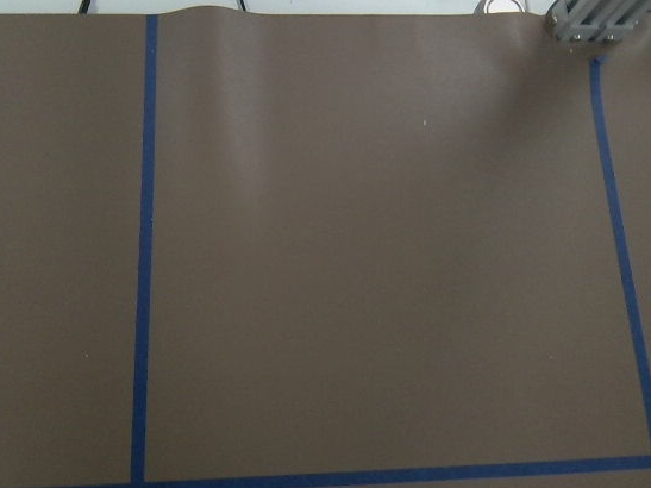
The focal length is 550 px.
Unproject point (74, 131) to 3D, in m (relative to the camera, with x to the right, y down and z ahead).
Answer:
(-0.211, -0.095, 0.461)

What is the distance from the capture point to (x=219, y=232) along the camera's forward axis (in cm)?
45.1

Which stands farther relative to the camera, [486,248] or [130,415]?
[486,248]

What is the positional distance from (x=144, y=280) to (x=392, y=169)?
22.5 centimetres

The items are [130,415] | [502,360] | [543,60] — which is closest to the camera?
[130,415]

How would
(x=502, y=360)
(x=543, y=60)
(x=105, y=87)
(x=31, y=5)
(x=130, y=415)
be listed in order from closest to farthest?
1. (x=130, y=415)
2. (x=502, y=360)
3. (x=105, y=87)
4. (x=543, y=60)
5. (x=31, y=5)

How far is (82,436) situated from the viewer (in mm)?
402

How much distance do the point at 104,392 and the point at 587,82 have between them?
1.620 ft

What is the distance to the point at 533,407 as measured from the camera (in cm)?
43.7

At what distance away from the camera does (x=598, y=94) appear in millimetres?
514

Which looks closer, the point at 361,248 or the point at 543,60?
the point at 361,248

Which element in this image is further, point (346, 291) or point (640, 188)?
point (640, 188)

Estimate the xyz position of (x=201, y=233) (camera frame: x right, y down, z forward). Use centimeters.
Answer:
(-10.1, -0.8, 44.9)

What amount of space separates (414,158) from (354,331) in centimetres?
15.9

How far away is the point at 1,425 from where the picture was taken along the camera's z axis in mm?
399

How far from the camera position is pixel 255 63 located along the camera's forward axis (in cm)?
49.2

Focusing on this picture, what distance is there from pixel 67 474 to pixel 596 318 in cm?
43.1

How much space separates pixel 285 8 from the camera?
629 mm

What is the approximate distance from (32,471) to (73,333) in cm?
10.3

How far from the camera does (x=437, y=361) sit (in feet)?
1.443

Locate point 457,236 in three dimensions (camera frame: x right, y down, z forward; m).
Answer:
(0.111, -0.006, 0.468)

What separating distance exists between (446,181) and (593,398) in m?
0.211

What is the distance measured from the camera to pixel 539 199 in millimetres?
483
